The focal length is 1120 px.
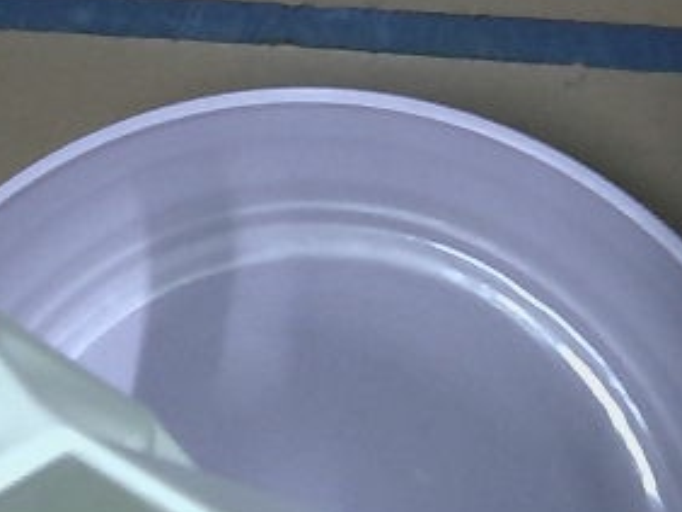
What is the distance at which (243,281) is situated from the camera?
0.761 feet

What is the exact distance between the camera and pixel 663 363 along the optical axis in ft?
0.69

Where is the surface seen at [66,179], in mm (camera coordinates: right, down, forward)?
(-55, -15, 223)

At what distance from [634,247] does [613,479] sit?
45 millimetres

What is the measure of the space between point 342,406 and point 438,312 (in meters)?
0.03

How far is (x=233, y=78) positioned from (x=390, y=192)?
49 mm

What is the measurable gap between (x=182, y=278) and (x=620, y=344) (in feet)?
0.29

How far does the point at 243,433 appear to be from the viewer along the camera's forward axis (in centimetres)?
22.9

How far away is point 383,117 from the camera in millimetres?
214

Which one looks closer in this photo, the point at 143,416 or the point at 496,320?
the point at 143,416

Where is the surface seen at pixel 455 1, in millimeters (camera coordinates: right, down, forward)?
(25, -55, 240)

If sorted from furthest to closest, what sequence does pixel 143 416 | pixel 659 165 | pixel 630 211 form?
pixel 659 165
pixel 630 211
pixel 143 416

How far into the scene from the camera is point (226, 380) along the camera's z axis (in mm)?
231

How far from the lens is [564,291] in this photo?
217mm

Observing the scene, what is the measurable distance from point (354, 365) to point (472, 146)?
5.1cm

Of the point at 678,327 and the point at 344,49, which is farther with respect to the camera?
the point at 344,49

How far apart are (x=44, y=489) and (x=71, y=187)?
0.09 m

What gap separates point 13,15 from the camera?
255mm

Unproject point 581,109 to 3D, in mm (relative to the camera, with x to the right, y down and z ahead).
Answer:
(50, -30, 233)

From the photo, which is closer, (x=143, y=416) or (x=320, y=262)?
(x=143, y=416)

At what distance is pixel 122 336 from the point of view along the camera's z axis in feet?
0.77

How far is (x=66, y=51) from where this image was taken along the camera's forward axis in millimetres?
252

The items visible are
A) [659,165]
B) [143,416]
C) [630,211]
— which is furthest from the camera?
[659,165]
